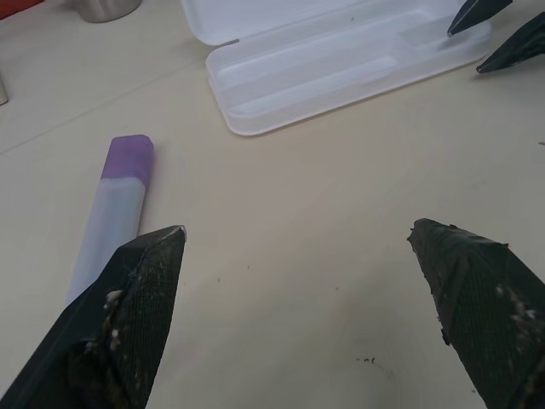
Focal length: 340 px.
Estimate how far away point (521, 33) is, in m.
0.207
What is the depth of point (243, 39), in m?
0.294
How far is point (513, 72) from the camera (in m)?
0.220
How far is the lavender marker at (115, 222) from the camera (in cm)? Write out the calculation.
Physical span ≈ 2.9 cm
Edges: (90, 215), (137, 229)
Apparent span = √((137 − 90)² + (229 − 215)²) = 49 px
Depth = focal length × physical span ÷ apparent span = 340 × 2.9 ÷ 49 = 20.1 cm
